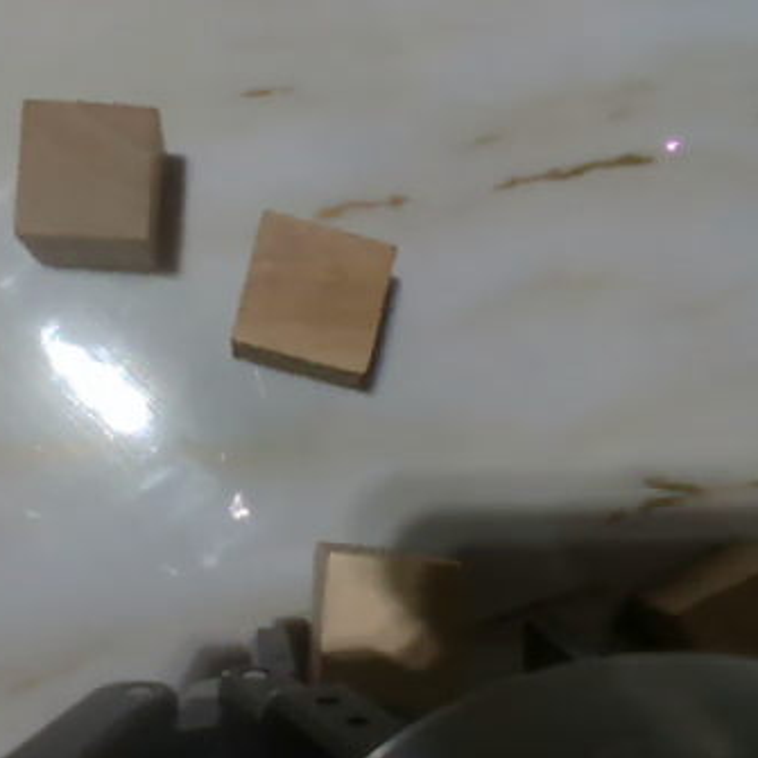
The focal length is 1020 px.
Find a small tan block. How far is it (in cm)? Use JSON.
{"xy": [315, 295], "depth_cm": 21.7}
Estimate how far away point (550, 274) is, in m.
0.25
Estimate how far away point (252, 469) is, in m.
0.24
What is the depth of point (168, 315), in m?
0.25
